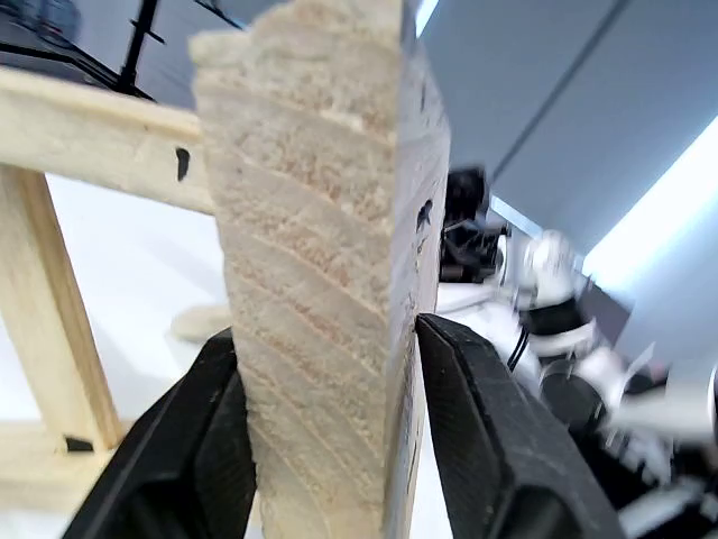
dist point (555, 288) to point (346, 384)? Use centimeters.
about 39.9 centimeters
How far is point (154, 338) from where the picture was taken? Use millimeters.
about 295 millimeters
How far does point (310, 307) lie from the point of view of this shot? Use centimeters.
about 6.0 centimeters
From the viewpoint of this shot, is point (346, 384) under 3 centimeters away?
no
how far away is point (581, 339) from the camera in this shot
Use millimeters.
about 392 millimeters
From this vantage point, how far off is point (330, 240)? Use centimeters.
about 5.8 centimeters
